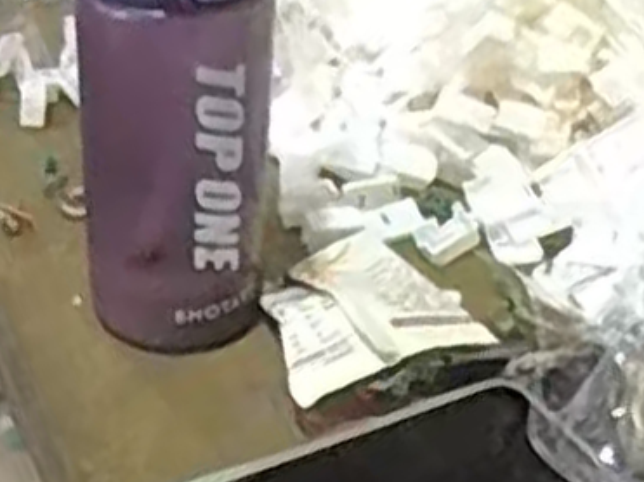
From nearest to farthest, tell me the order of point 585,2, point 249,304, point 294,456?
point 294,456, point 249,304, point 585,2

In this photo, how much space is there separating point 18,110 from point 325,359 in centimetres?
24.6

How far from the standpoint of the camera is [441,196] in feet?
1.93

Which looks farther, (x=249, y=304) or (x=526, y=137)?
(x=526, y=137)

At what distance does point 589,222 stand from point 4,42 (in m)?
0.31

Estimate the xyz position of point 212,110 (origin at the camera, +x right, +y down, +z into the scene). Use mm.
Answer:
(-38, -46, 442)

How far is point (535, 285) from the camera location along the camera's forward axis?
52.8cm

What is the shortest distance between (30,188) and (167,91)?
0.523 feet

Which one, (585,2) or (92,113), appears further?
(585,2)

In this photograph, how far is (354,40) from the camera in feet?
2.19

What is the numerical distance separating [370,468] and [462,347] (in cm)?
15.1

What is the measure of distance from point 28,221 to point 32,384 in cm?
10.2

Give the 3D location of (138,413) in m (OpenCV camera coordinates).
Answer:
(-0.070, 0.066, 0.475)

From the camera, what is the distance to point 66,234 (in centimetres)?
56.9

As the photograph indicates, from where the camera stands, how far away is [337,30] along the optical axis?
66.9cm

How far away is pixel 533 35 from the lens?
1.931ft

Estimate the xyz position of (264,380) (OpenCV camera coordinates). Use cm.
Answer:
(-2.2, 5.3, 48.2)

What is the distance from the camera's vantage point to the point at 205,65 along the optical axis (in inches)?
17.07

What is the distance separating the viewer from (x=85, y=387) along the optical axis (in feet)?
1.59

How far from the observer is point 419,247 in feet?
1.86

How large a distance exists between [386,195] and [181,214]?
0.14m

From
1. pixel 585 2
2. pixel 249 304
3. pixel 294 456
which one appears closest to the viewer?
pixel 294 456

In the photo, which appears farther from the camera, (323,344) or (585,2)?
(585,2)
